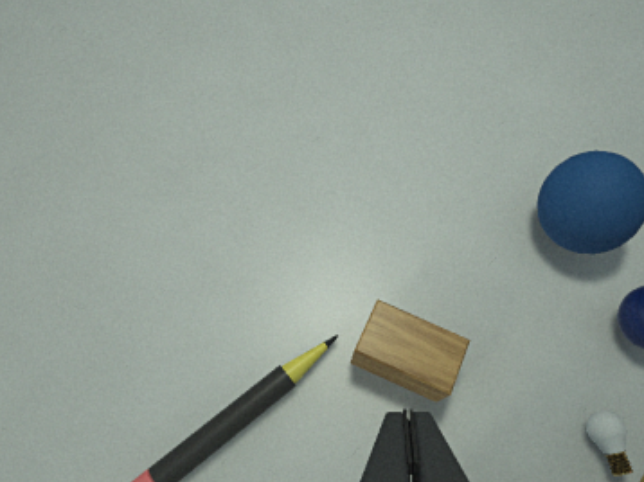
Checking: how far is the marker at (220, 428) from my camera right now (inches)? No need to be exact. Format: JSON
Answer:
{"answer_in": 10}
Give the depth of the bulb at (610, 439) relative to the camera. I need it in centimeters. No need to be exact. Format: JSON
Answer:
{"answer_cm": 24}
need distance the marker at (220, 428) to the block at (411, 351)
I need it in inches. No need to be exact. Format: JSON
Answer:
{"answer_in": 4}
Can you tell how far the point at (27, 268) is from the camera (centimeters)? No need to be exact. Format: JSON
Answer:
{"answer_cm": 31}
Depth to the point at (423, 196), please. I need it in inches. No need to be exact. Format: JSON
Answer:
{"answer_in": 13}
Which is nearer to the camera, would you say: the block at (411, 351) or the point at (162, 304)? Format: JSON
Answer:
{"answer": "block at (411, 351)"}
